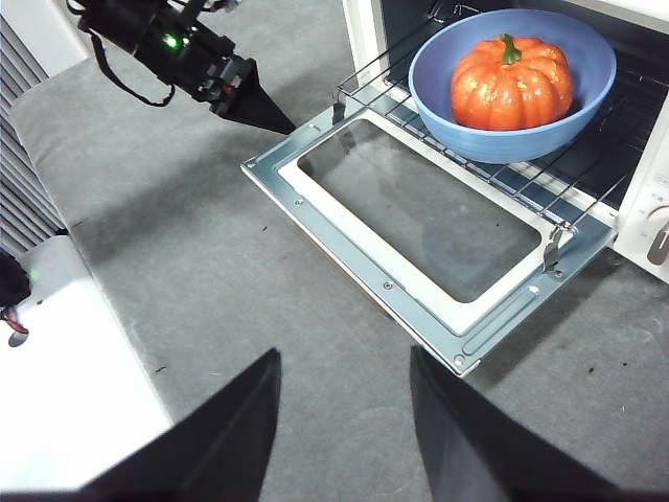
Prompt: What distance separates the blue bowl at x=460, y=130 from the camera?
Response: About 30.8 cm from the camera.

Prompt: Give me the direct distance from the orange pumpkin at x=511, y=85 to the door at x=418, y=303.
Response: It's about 15.9 cm.

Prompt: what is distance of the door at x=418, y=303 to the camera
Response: 33.7 cm, roughly.

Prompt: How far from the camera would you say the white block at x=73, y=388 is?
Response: It's about 39.5 cm away.

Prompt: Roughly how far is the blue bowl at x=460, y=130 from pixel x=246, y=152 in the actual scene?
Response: approx 29.0 cm

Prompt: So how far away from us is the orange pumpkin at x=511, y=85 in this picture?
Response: About 31.0 cm.

